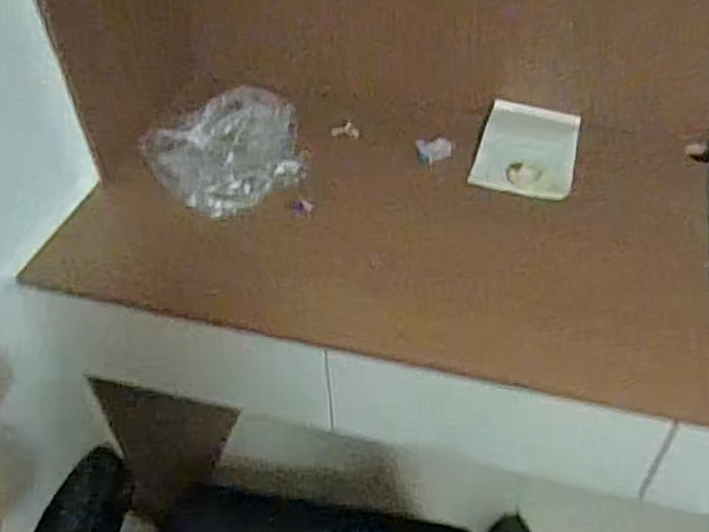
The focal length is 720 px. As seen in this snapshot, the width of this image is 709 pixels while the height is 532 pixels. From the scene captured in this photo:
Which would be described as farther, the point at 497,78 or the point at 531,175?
the point at 497,78

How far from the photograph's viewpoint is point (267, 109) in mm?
1038

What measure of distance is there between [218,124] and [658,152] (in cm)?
63.2

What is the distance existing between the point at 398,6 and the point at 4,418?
784 mm

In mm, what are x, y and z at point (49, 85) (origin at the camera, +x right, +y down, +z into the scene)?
(-373, -222, 893)

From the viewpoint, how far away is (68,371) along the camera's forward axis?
0.972m

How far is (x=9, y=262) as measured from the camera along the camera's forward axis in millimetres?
881

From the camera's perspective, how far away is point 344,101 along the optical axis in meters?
1.126

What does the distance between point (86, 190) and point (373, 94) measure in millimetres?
452

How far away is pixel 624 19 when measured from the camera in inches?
40.21

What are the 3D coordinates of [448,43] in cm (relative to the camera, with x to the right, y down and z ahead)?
(14.5, -34.1, 109.2)

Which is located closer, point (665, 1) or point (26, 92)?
point (26, 92)

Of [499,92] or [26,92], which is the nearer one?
[26,92]

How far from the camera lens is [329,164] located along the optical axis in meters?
0.994

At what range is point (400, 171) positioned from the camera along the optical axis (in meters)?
1.008

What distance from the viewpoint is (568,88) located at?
1048mm

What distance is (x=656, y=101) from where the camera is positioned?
3.423 feet

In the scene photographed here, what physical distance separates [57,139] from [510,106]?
621 millimetres

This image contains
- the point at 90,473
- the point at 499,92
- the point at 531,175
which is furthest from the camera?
the point at 499,92

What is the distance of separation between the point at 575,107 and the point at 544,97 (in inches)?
2.06

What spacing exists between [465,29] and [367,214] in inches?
13.53

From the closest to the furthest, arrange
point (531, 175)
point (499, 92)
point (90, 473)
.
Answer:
point (90, 473)
point (531, 175)
point (499, 92)

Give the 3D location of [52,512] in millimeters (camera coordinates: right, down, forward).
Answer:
(-335, 274, 808)
